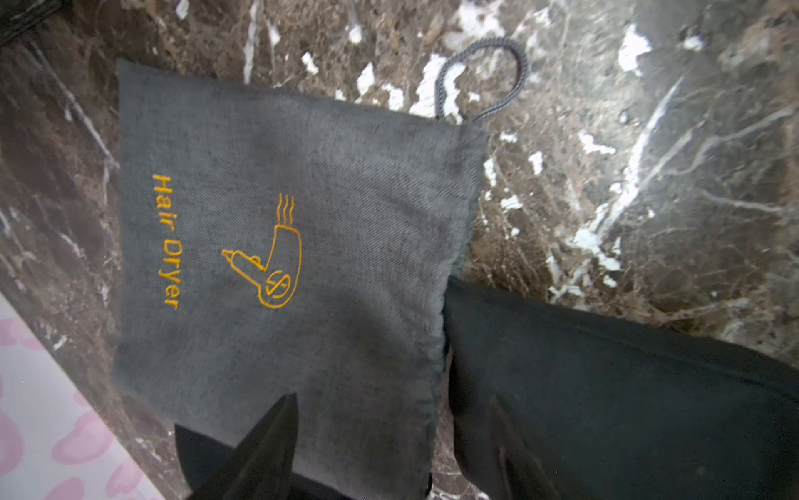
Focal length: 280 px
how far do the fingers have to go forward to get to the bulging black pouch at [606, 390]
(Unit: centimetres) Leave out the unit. 1.5
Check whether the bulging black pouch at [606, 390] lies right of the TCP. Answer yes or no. yes
